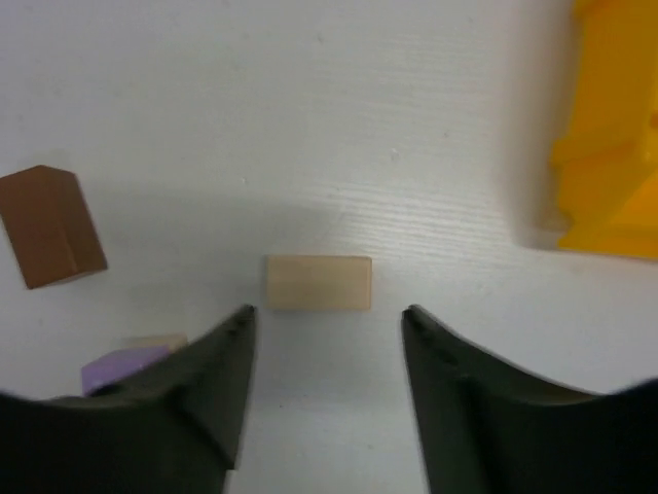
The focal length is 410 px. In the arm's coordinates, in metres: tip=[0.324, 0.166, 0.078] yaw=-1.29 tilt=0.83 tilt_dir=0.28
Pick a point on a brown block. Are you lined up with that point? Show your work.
Brown block: pixel (44, 213)
Going straight down, the gripper lands at: (330, 290)
Offset right in the picture ≈ -0.145 m
Offset up in the picture ≈ 0.044 m
Picture right, in the arm's axes = (cos(yaw), sin(yaw)) = (cos(-1.29), sin(-1.29)) = (0.277, -0.961)
Picture up, in the arm's axes = (-sin(yaw), cos(yaw)) = (0.961, 0.277)
Move = offset right * picture right + offset up * picture up = -0.145 * (0.277, -0.961) + 0.044 * (0.961, 0.277) = (0.002, 0.152) m
Target = tip + move = (0.324, 0.166) + (0.002, 0.152) = (0.326, 0.318) m
Length of the move = sqrt(0.002^2 + 0.152^2) = 0.152 m
Lined up (within 0.02 m)? 0.152 >= 0.02, so no
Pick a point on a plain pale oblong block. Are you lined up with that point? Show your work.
Plain pale oblong block: pixel (302, 282)
Going straight down, the gripper lands at: (330, 290)
Offset right in the picture ≈ -0.015 m
Offset up in the picture ≈ 0.005 m
Picture right, in the arm's axes = (cos(yaw), sin(yaw)) = (cos(-1.29), sin(-1.29)) = (0.277, -0.961)
Picture up, in the arm's axes = (-sin(yaw), cos(yaw)) = (0.961, 0.277)
Move = offset right * picture right + offset up * picture up = -0.015 * (0.277, -0.961) + 0.005 * (0.961, 0.277) = (0.001, 0.016) m
Target = tip + move = (0.324, 0.166) + (0.001, 0.016) = (0.325, 0.182) m
Length of the move = sqrt(0.001^2 + 0.016^2) = 0.016 m
Lined up (within 0.02 m)? 0.016 < 0.02, so yes
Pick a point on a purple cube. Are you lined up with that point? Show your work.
Purple cube: pixel (115, 365)
Going straight down, the gripper lands at: (330, 290)
Offset right in the picture ≈ -0.098 m
Offset up in the picture ≈ -0.028 m
Picture right, in the arm's axes = (cos(yaw), sin(yaw)) = (cos(-1.29), sin(-1.29)) = (0.277, -0.961)
Picture up, in the arm's axes = (-sin(yaw), cos(yaw)) = (0.961, 0.277)
Move = offset right * picture right + offset up * picture up = -0.098 * (0.277, -0.961) + (-0.028) * (0.961, 0.277) = (-0.054, 0.086) m
Target = tip + move = (0.324, 0.166) + (-0.054, 0.086) = (0.270, 0.252) m
Length of the move = sqrt((-0.054)^2 + 0.086^2) = 0.102 m
Lined up (within 0.02 m)? 0.102 >= 0.02, so no
